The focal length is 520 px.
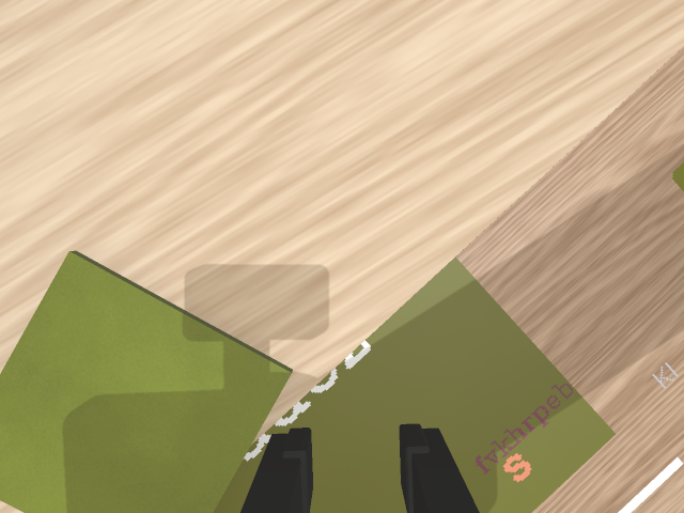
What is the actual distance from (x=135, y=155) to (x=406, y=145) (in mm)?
95

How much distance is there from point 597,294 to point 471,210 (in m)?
0.056

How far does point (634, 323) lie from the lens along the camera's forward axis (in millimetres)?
190

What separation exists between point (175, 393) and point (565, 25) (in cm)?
18.9

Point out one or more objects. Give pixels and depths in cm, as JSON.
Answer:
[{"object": "tile", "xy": [118, 404], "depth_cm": 18.1}]

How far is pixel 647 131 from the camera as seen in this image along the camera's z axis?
18.8 cm

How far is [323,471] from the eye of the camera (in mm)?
189

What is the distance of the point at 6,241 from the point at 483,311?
169 millimetres

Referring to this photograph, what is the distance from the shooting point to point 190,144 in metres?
0.185

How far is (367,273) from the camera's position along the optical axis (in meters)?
0.187

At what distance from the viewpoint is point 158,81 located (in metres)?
0.184

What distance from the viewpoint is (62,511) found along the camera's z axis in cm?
18.2

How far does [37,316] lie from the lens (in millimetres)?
180

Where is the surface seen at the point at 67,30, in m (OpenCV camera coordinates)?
(-0.094, -0.078, 0.182)

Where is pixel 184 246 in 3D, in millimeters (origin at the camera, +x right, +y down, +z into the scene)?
(-55, -4, 186)
